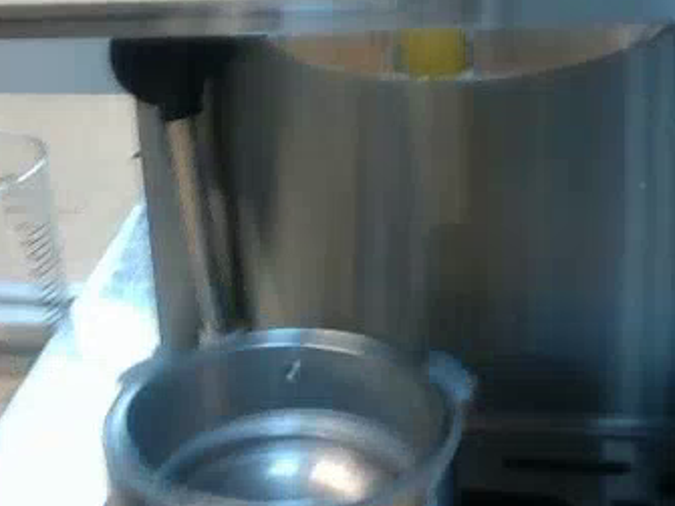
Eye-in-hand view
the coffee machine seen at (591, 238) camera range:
352 millimetres.
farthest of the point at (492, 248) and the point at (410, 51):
The point at (492, 248).
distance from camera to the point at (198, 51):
330 millimetres.
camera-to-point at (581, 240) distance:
353 millimetres.
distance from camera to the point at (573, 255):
355 millimetres.
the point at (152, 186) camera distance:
365 millimetres.
